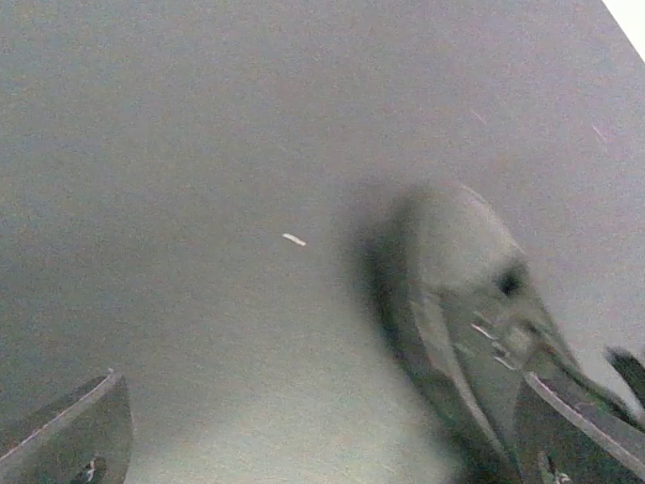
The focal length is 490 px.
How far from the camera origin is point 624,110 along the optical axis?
1.606 ft

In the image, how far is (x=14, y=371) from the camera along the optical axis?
157 millimetres

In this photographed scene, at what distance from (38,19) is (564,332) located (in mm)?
331

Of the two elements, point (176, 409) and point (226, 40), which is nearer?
point (176, 409)

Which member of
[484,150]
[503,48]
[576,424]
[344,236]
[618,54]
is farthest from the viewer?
[618,54]

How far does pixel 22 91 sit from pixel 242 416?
158mm

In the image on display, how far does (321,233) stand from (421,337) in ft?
0.225

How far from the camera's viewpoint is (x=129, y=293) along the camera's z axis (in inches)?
7.26

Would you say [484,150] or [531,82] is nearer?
[484,150]

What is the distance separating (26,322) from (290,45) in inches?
8.00

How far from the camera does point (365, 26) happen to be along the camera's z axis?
32.6 centimetres

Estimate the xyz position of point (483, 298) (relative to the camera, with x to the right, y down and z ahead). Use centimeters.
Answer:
(7.2, 2.5, 21.6)

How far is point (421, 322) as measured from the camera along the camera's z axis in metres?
0.222

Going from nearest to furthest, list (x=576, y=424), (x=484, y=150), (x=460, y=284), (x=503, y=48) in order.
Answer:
(x=576, y=424) → (x=460, y=284) → (x=484, y=150) → (x=503, y=48)

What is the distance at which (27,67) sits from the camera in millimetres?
198

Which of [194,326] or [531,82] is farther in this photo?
[531,82]

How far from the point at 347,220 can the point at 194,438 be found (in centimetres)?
12.7

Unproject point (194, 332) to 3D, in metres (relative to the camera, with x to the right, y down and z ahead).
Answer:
(-0.051, 0.036, 0.191)

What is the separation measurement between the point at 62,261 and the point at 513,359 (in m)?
0.187

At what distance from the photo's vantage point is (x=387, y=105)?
304mm

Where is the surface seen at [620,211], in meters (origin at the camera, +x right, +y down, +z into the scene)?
(0.249, -0.025, 0.402)

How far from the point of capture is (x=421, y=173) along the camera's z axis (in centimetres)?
29.5

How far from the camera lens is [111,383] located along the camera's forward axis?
0.284ft
